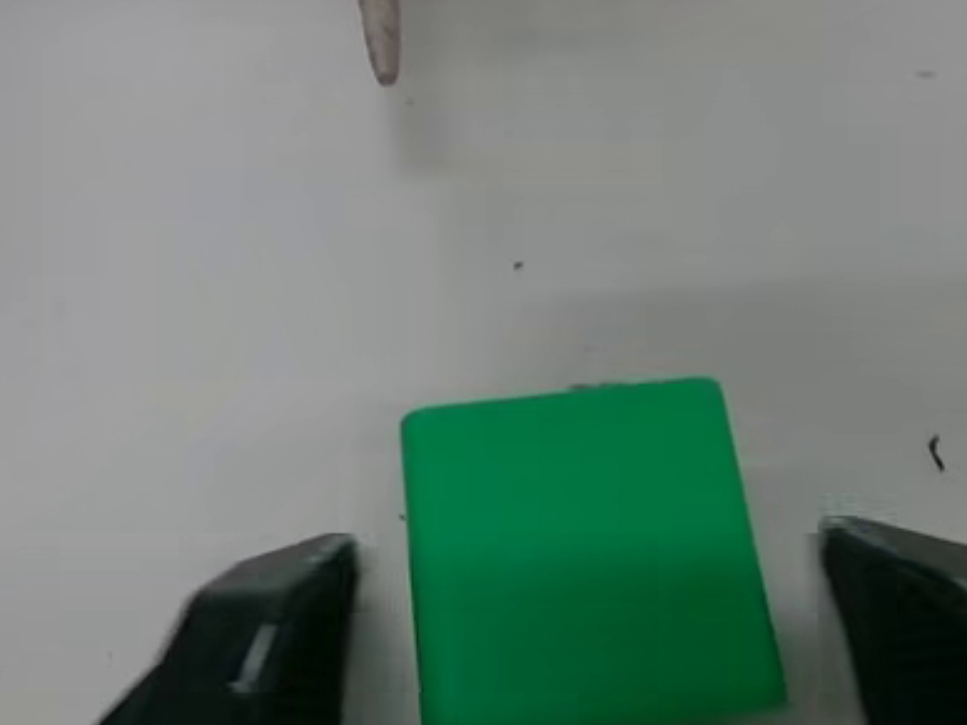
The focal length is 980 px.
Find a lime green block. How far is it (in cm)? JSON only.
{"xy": [584, 561], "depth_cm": 8.4}
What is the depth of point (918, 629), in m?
0.083
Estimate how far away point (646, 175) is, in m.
0.118
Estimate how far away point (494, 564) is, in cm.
8.6
